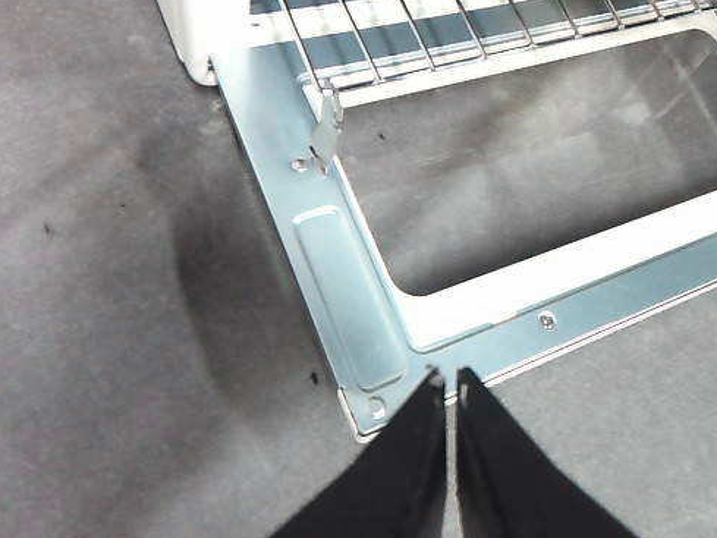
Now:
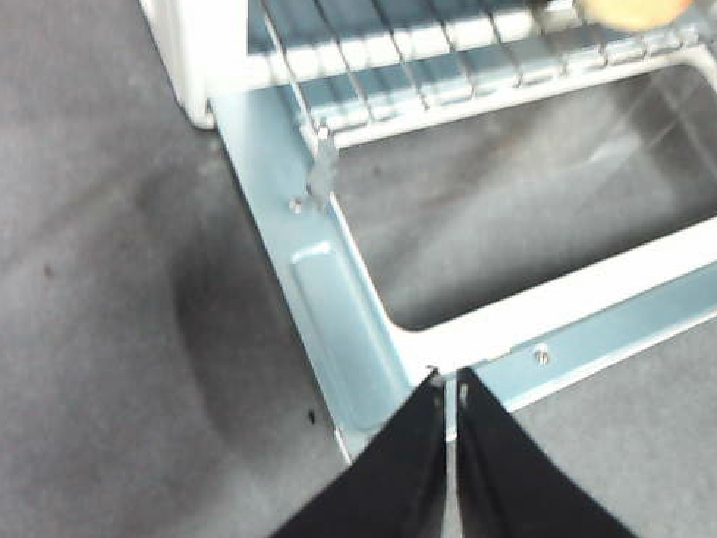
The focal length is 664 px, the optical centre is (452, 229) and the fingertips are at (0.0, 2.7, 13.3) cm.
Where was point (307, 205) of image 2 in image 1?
[310, 166]
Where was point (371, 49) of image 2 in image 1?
[377, 7]
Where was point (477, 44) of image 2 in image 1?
[486, 4]
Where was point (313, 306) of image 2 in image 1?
[317, 269]
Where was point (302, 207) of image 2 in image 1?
[306, 168]
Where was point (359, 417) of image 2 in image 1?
[363, 379]
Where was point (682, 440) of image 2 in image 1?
[685, 408]
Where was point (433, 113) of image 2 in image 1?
[440, 74]
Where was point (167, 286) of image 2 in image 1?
[169, 246]
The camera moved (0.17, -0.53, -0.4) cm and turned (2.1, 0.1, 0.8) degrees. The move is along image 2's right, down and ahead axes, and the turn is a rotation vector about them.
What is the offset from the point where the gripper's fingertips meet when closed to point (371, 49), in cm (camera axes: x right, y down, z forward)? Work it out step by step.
Same point in image 1: (377, 7)
Lens distortion: small
Without the rotation = (377, 7) rotated by (-2.1, -0.1, -0.8) degrees = (374, 35)
Disparity in y = 35 − 49 = -14 px
Pixels from centre = 35 − 229 = -194 px
Depth = (focal length × move down − pixels from centre × move ahead) ÷ disparity = (664 × (-0.53) − (-194) × (-0.4)) ÷ (-14) = (-351.92 − 77.6) ÷ (-14) = -429.52 ÷ (-14) = 30.7 cm
Right of the camera = (x − centre x) × depth ÷ focal length = (371 − 452) × 30.7 ÷ 664 = -3.7 cm
Down from the camera = (y − centre y) × depth ÷ focal length = (49 − 229) × 30.7 ÷ 664 = -8.3 cm
Offset = (right, down, depth) − fingertips = (-3.7, -8.3, 30.7) − (0.0, 2.7, 13.3) = (-3.7, -11.0, 17.4) cm
Between the fingers? no
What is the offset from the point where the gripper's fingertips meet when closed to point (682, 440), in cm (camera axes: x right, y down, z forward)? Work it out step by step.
Same point in image 1: (685, 408)
Lens distortion: small
Without the rotation = (685, 408) rotated by (-2.1, -0.1, -0.8) degrees = (689, 431)
Disparity in y = 431 − 440 = -9 px, too small to triangulate
Depth by eye ≈ 31.3 cm
Right of the camera = (x − centre x) × depth ÷ focal length = (682 − 452) × 31.3 ÷ 664 = 10.8 cm
Down from the camera = (y − centre y) × depth ÷ focal length = (440 − 229) × 31.3 ÷ 664 = 9.9 cm
Offset = (right, down, depth) − fingertips = (10.8, 9.9, 31.3) − (0.0, 2.7, 13.3) = (10.8, 7.2, 18.0) cm
Between the fingers? no
